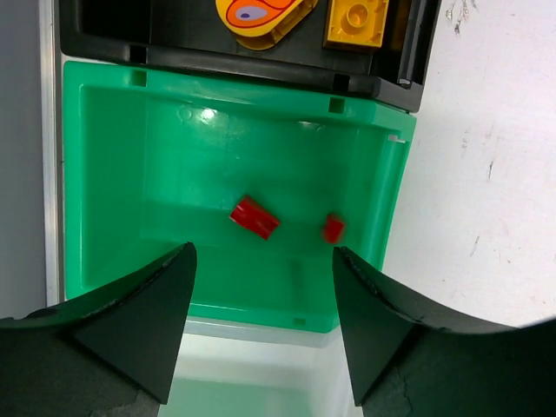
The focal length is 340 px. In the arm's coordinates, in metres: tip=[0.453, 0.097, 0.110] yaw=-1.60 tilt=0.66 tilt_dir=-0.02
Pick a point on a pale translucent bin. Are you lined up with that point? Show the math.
Pale translucent bin: at (261, 382)
Where the gripper would land, going straight down: (270, 205)
Gap right in the picture ≈ -0.008 m
Gap up in the picture ≈ -0.153 m
Picture right, in the arm's axes = (cos(yaw), sin(yaw)) = (cos(-1.60), sin(-1.60)) = (-0.029, -1.000)
Picture up, in the arm's axes = (-sin(yaw), cos(yaw)) = (1.000, -0.029)
Move = gap right * picture right + gap up * picture up = -0.008 * (-0.029, -1.000) + (-0.153) * (1.000, -0.029) = (-0.153, 0.012) m
New position = tip + move = (0.453, 0.097) + (-0.153, 0.012) = (0.300, 0.109) m
Length of the move = sqrt((-0.153)^2 + 0.012^2) = 0.153 m
Lined up (within 0.02 m)? 0.153 >= 0.02, so no
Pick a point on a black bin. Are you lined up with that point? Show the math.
Black bin: at (261, 65)
Where the gripper would land, going straight down: (270, 205)
Gap right in the picture ≈ -0.002 m
Gap up in the picture ≈ 0.079 m
Picture right, in the arm's axes = (cos(yaw), sin(yaw)) = (cos(-1.60), sin(-1.60)) = (-0.029, -1.000)
Picture up, in the arm's axes = (-sin(yaw), cos(yaw)) = (1.000, -0.029)
Move = gap right * picture right + gap up * picture up = -0.002 * (-0.029, -1.000) + 0.079 * (1.000, -0.029) = (0.079, 0.000) m
New position = tip + move = (0.453, 0.097) + (0.079, 0.000) = (0.532, 0.097) m
Length of the move = sqrt(0.079^2 + 0.000^2) = 0.079 m
Lined up (within 0.02 m)? 0.079 >= 0.02, so no
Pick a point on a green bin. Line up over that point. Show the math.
Green bin: at (113, 156)
Where the gripper would land, going straight down: (270, 205)
Gap right in the picture ≈ -0.085 m
Gap up in the picture ≈ 0.037 m
Picture right, in the arm's axes = (cos(yaw), sin(yaw)) = (cos(-1.60), sin(-1.60)) = (-0.029, -1.000)
Picture up, in the arm's axes = (-sin(yaw), cos(yaw)) = (1.000, -0.029)
Move = gap right * picture right + gap up * picture up = -0.085 * (-0.029, -1.000) + 0.037 * (1.000, -0.029) = (0.039, 0.084) m
New position = tip + move = (0.453, 0.097) + (0.039, 0.084) = (0.492, 0.181) m
Length of the move = sqrt(0.039^2 + 0.084^2) = 0.093 m
Lined up before moving (within 0.02 m)? 0.093 >= 0.02, so no
